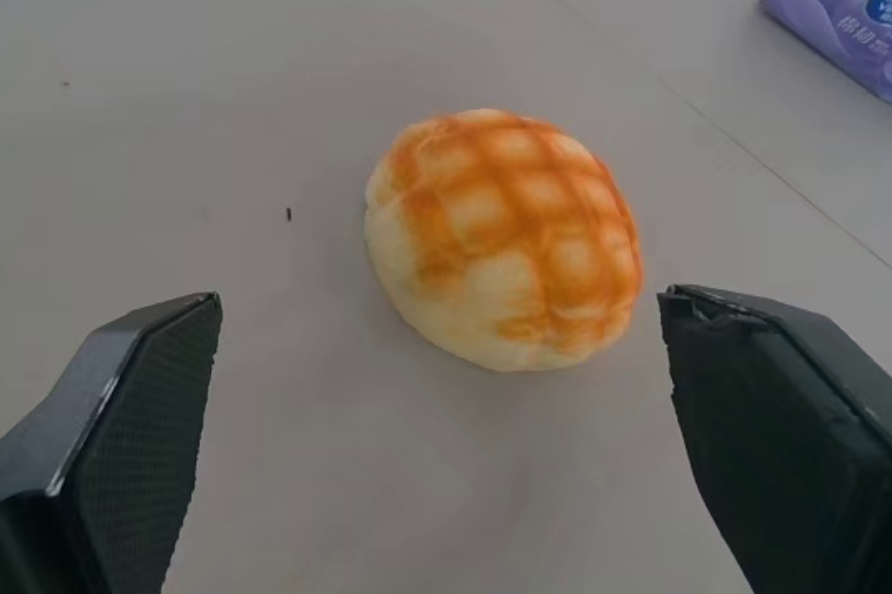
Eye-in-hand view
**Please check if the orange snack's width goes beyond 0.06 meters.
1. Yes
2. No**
1. Yes

